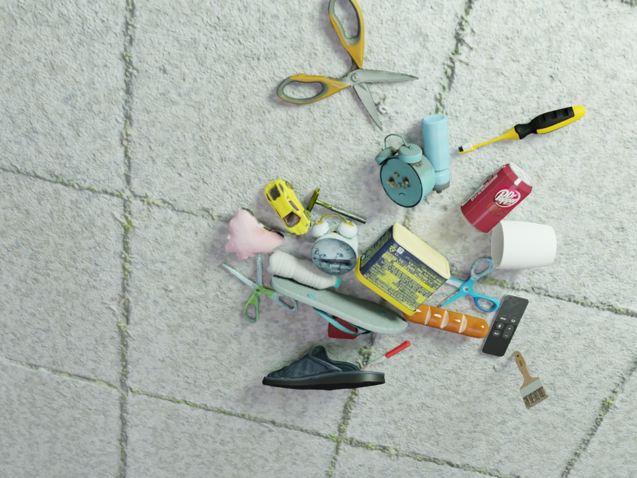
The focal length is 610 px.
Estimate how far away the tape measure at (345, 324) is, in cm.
119.4
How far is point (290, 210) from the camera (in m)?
1.035
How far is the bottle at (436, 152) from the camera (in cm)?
97.8
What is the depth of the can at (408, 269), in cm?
107.7
